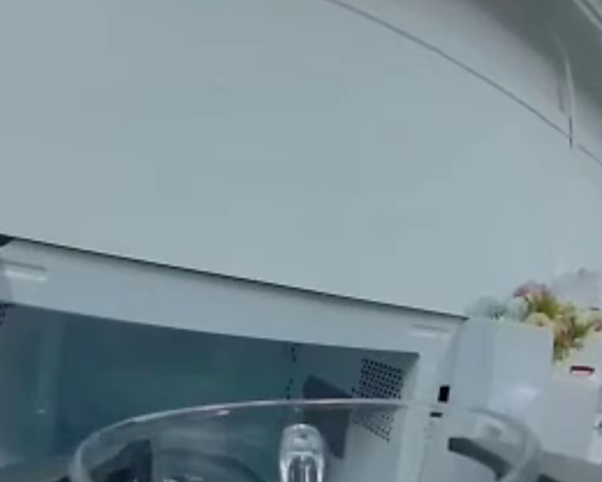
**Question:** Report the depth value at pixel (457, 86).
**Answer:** 4.7 feet

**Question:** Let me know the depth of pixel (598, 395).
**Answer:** 3.6 feet

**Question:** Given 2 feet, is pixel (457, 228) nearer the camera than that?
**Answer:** no

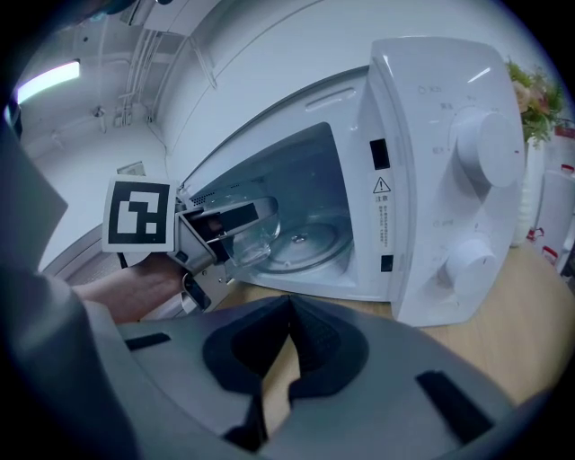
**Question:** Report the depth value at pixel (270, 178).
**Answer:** 1.4 feet

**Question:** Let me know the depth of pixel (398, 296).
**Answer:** 0.3 feet

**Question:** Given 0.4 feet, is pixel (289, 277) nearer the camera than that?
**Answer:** no

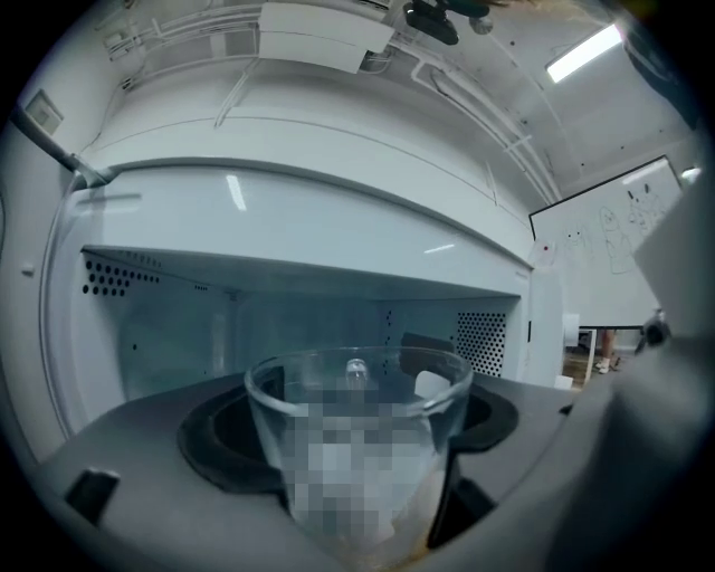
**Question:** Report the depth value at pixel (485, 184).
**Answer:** 4.9 feet

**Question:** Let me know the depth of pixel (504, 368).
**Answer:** 0.4 feet

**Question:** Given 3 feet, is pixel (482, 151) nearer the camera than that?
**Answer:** no

